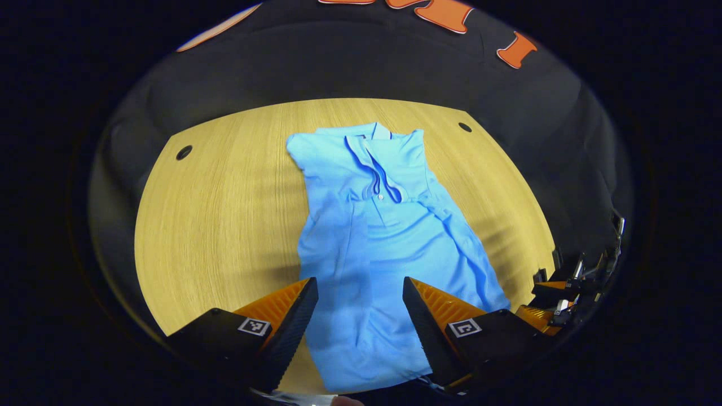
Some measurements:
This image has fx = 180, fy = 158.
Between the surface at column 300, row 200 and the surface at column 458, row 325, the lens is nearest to the surface at column 458, row 325.
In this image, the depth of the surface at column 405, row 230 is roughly 273 millimetres.
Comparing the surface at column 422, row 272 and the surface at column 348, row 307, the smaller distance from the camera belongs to the surface at column 348, row 307.
